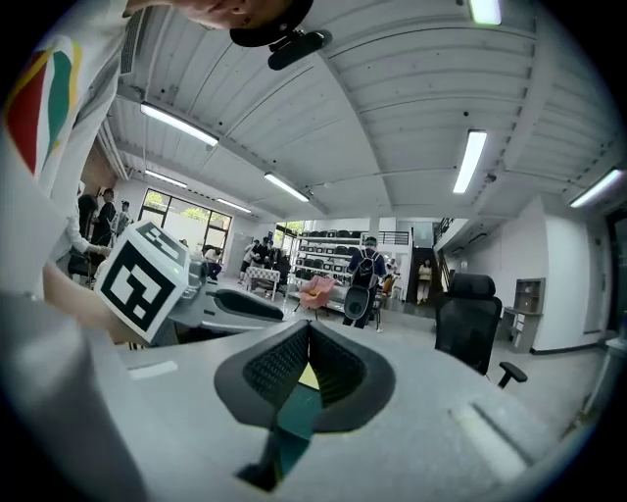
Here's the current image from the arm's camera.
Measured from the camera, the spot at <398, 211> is 324.5cm away.
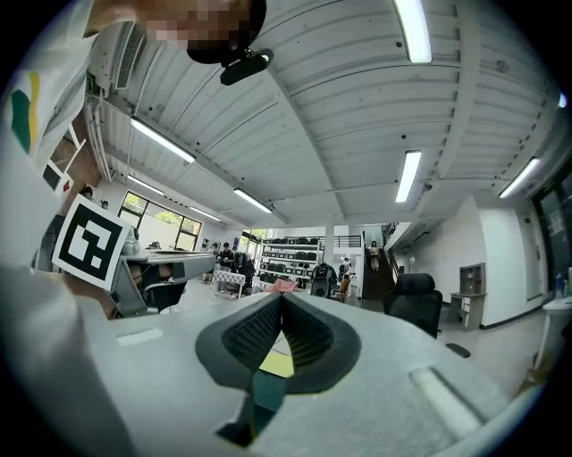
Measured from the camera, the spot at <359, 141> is 150.8cm away.
